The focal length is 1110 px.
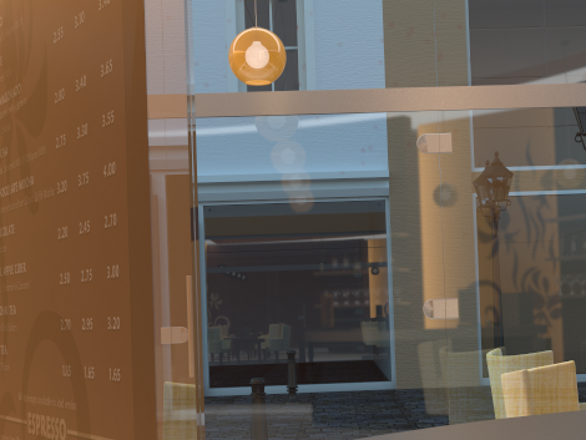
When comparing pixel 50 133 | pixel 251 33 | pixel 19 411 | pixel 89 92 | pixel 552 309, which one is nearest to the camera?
pixel 89 92

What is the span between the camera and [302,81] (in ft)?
22.1

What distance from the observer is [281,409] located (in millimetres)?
6567

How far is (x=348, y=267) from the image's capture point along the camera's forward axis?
6.62 m

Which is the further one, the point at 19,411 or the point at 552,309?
the point at 552,309

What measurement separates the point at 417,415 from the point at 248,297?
1.23m

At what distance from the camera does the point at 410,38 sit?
22.1 ft

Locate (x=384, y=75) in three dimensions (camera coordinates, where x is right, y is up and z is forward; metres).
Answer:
(0.56, 0.87, 6.71)

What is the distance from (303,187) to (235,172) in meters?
0.42

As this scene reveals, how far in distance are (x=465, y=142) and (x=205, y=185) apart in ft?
5.21

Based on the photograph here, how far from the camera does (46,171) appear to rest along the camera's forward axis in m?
0.39

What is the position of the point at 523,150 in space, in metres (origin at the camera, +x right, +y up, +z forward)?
(1.39, 0.42, 6.64)

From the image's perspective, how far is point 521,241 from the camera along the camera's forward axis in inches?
260

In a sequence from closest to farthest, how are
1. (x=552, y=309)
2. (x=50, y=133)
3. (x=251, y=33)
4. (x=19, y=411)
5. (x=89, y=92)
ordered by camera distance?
(x=89, y=92), (x=50, y=133), (x=19, y=411), (x=251, y=33), (x=552, y=309)

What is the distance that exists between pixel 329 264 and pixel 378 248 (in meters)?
0.31

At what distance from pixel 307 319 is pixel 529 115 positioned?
1827 millimetres

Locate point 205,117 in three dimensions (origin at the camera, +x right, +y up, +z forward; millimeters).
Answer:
(-522, 610, 6733)

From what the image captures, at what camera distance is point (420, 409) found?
21.4 ft

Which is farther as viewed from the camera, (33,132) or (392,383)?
(392,383)

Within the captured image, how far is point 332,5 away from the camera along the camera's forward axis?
266 inches

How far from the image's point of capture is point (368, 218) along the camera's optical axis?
6.64 metres

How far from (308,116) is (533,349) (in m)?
1.95

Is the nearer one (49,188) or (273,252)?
(49,188)
